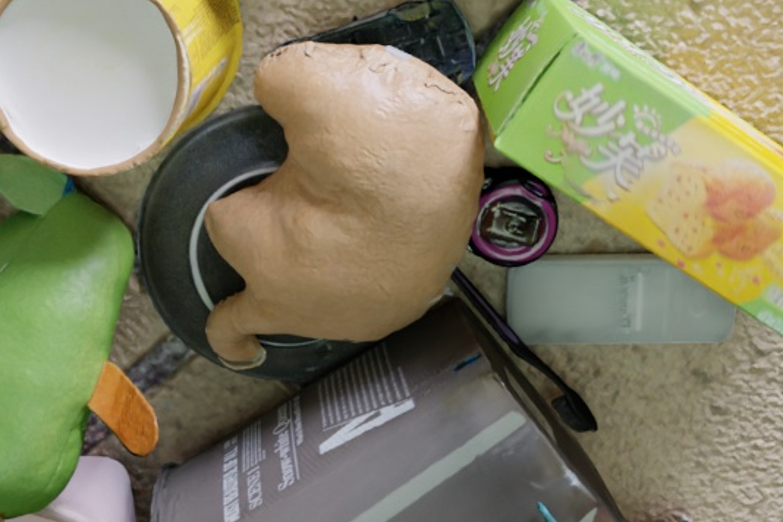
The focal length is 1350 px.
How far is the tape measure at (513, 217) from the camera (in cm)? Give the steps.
Endpoints: (513, 166), (513, 268)
Real span ≈ 5.9 cm
Span in the image = 268 - 166 = 102 px
Depth = focal length · real span / span in the image = 1350 · 5.9 / 102 = 78.1 cm
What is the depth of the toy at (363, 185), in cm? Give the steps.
Endpoints: (344, 44), (344, 340)
Real span ≈ 16.2 cm
Span in the image = 340 - 44 = 296 px
Depth = focal length · real span / span in the image = 1350 · 16.2 / 296 = 73.9 cm
